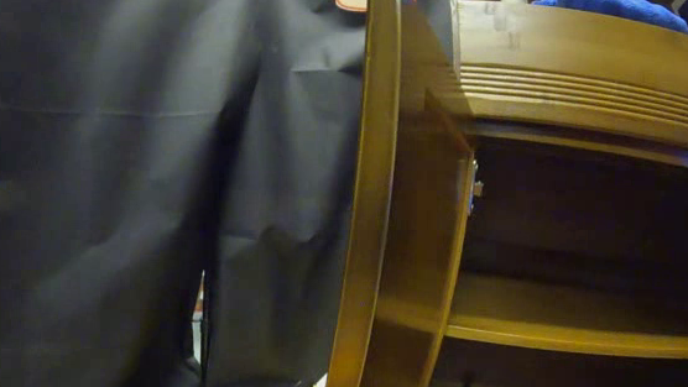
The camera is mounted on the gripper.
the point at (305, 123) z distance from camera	69.7 centimeters
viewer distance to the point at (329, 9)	73.6 centimeters
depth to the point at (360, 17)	72.1 centimeters
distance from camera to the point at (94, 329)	42.1 centimeters
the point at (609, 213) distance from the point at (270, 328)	68.3 centimeters
